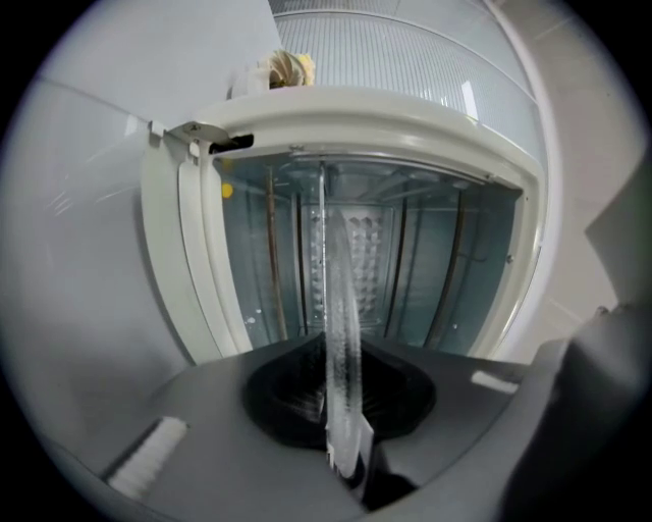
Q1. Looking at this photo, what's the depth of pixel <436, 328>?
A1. 6.3 inches

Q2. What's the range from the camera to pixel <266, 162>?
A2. 3.5 inches

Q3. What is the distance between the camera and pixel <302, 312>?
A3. 12.7 inches

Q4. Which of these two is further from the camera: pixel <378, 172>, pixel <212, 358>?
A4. Pixel <378, 172>

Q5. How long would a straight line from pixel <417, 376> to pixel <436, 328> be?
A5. 5.9 inches

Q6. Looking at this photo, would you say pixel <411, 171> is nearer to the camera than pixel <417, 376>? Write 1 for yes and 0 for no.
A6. 0

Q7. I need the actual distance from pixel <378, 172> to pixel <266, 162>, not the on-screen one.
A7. 3.1 inches

